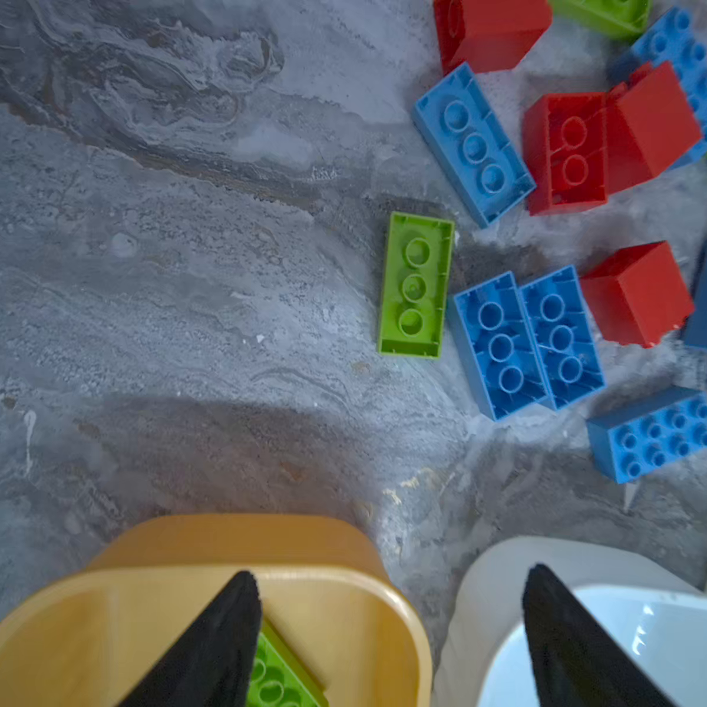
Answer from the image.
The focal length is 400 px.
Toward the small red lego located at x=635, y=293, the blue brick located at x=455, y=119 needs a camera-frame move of 90mm to the right, 79mm down and 3mm forward.
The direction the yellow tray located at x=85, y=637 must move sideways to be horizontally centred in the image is right.
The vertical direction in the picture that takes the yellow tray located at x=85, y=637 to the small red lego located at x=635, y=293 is up.
